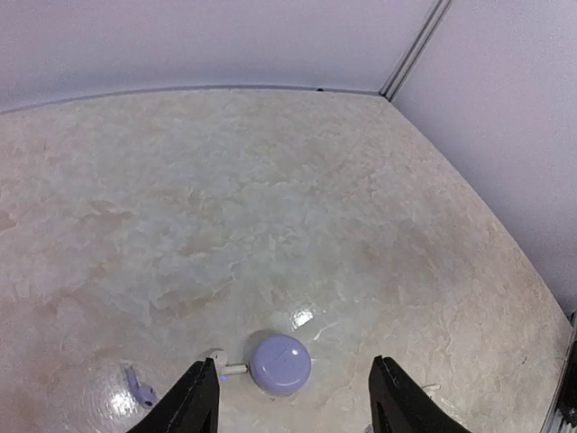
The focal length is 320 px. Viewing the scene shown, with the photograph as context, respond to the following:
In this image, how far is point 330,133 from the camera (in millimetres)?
514

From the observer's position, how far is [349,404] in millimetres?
240

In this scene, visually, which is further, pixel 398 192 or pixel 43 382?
pixel 398 192

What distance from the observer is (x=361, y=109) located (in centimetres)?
63.1

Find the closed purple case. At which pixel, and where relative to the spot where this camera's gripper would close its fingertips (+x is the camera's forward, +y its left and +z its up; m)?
(280, 363), offset (0.132, 0.008, -0.062)

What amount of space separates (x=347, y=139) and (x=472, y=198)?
0.968 feet

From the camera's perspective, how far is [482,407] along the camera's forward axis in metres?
0.275

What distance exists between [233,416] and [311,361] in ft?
0.274

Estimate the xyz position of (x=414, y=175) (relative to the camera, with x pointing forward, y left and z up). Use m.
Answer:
(0.533, -0.221, 0.073)

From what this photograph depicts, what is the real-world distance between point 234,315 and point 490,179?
65.7cm

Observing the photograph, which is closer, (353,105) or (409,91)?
(353,105)

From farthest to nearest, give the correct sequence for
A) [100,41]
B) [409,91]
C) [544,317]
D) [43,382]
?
1. [409,91]
2. [544,317]
3. [100,41]
4. [43,382]

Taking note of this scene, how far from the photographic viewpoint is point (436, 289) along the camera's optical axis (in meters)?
0.370

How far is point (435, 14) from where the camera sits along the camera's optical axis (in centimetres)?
61.0

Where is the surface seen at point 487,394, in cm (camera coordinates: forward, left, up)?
(28.8, -23.6, -21.2)

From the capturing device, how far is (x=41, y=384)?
0.160 m

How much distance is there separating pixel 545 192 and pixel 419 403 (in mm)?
706

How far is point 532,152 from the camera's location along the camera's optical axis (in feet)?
1.766
